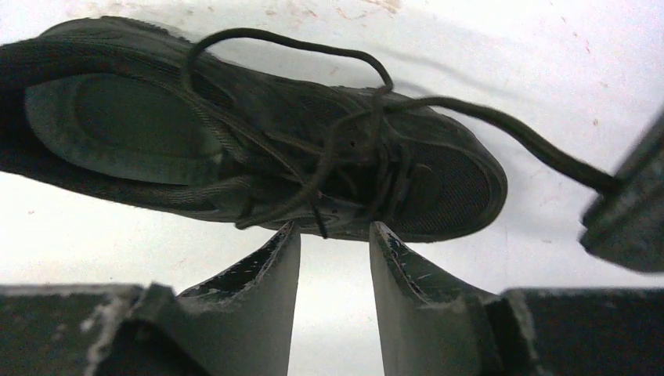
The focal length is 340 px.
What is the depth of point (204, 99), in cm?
13.0
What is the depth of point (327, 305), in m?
0.283
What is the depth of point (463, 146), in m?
0.195
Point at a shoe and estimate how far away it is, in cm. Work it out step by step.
Position in the image: (93, 136)
Edge pixels: (230, 222), (263, 73)
Apparent size = sqrt((263 - 230)^2 + (222 - 73)^2) = 153 px
Real size: about 6.9 cm
Depth = focal length * real size / apparent size = 340 * 6.9 / 153 = 15.3 cm
